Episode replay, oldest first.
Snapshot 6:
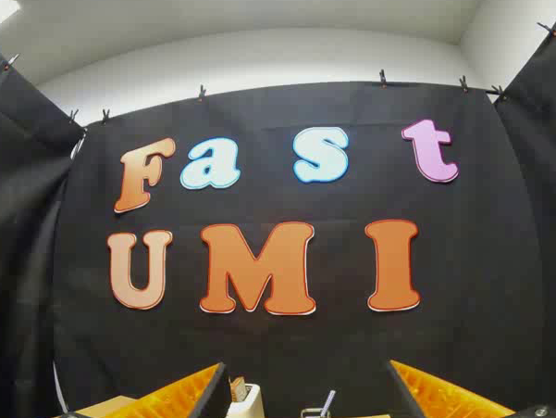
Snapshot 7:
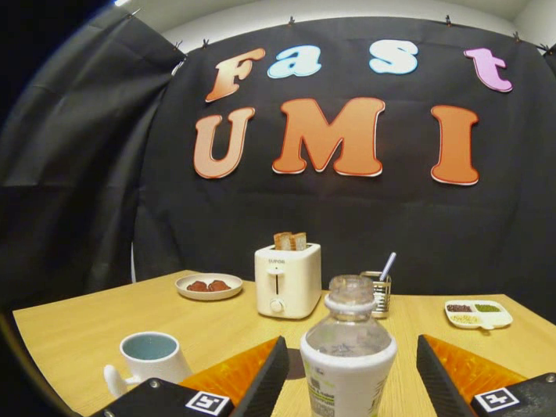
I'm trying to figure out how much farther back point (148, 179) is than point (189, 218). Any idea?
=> Around 6.6 inches.
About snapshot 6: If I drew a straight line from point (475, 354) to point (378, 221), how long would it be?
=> Around 21.3 inches.
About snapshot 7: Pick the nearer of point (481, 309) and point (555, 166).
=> Point (481, 309).
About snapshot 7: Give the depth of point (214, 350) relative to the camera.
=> Around 13.5 inches.
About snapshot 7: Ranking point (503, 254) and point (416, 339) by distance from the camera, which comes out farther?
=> Point (503, 254).
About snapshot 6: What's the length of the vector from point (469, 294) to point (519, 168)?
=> Around 22.6 inches.
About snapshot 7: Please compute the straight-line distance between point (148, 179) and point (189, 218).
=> Around 15.7 inches.
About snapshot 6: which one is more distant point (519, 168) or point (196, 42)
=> Point (196, 42).
